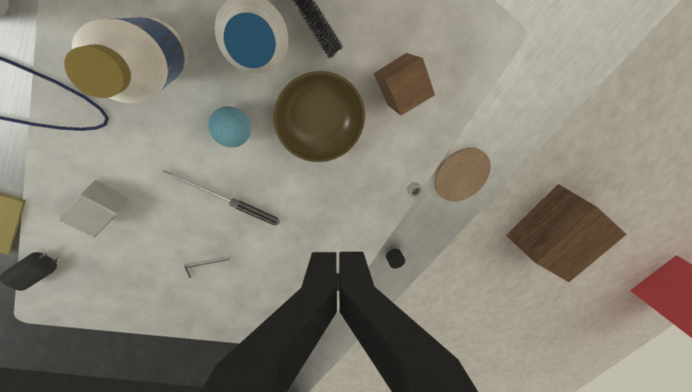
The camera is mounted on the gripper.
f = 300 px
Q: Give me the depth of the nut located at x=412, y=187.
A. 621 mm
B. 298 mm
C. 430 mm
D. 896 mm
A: C
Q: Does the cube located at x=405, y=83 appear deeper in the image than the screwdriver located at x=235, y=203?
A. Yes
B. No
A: B
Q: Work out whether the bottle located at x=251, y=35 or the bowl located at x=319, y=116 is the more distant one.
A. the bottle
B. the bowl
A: B
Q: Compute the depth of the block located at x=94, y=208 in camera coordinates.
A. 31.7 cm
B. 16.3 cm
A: A
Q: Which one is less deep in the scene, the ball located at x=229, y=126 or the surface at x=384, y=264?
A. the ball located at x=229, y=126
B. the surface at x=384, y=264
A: A
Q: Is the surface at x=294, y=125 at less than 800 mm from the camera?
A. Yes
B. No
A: A
